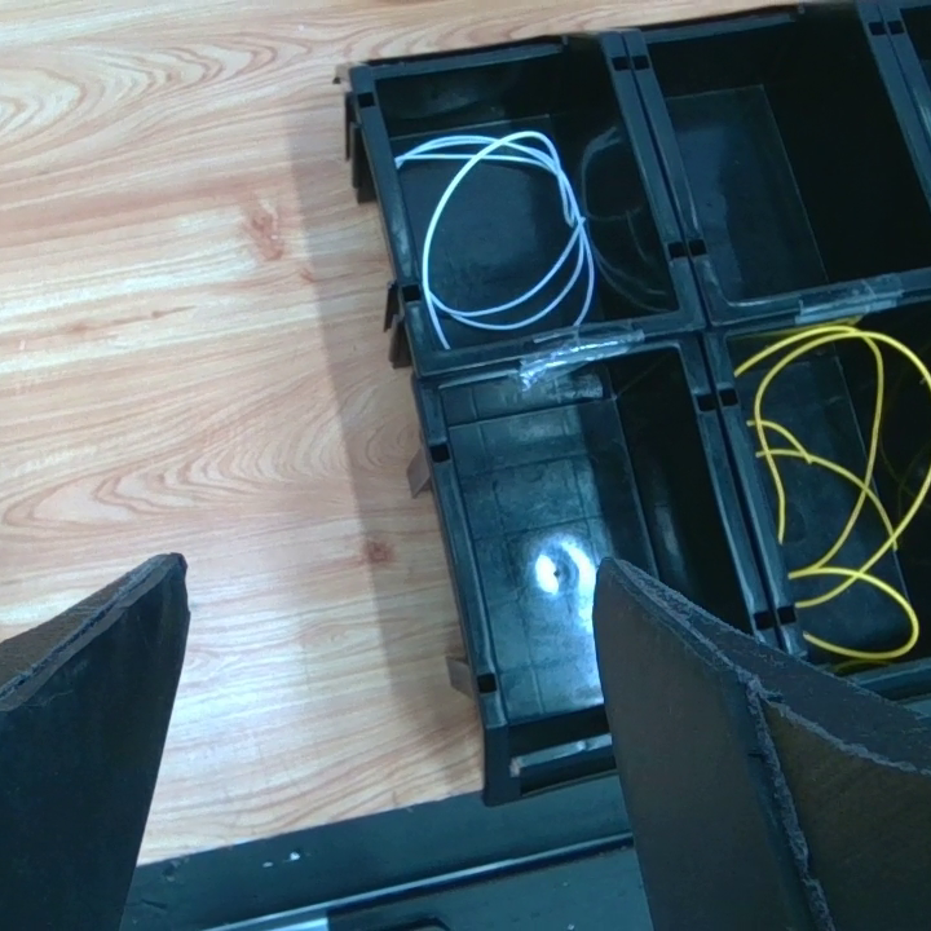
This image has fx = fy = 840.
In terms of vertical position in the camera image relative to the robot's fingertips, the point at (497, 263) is further up.
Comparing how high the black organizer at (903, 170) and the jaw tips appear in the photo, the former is higher.
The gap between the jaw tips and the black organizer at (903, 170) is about 0.35 meters.
